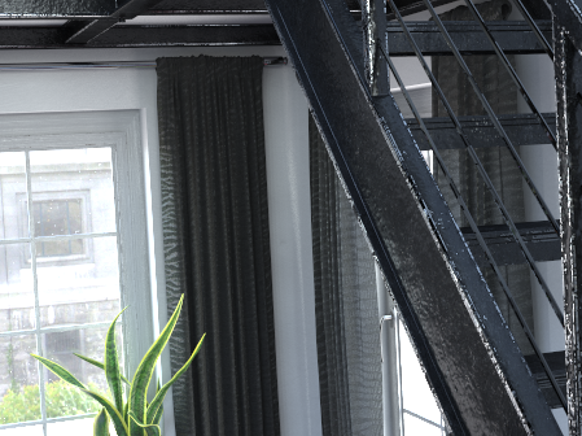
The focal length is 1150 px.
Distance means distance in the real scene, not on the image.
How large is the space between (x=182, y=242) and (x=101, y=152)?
49 cm

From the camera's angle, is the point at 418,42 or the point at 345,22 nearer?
the point at 345,22

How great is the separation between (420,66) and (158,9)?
0.83 meters

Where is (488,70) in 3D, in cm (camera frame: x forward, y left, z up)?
(296, -51, 38)

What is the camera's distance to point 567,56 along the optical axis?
4.15 feet

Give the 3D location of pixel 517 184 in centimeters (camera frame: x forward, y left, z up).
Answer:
(295, -59, 9)

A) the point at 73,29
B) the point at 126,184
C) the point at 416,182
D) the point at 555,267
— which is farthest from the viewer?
the point at 126,184

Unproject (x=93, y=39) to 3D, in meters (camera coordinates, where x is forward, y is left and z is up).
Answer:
(4.18, 0.71, 0.64)

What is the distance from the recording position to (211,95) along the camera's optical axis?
14.0 feet

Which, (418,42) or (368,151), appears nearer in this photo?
(368,151)

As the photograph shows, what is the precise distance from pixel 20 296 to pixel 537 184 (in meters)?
2.17

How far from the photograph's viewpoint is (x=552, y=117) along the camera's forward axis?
191 cm

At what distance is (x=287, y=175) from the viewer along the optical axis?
450 centimetres

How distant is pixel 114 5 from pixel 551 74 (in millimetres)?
1277

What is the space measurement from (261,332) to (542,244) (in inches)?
108

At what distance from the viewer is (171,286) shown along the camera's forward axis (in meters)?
4.29

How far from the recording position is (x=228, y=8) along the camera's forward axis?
3.44 m

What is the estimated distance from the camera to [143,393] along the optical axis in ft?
13.8

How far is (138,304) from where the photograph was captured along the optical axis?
4.45 metres

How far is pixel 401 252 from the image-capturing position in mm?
1749

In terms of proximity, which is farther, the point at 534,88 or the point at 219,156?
the point at 219,156

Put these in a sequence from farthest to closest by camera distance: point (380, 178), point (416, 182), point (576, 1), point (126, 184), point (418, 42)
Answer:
point (126, 184), point (418, 42), point (380, 178), point (416, 182), point (576, 1)

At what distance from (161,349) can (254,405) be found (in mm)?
494
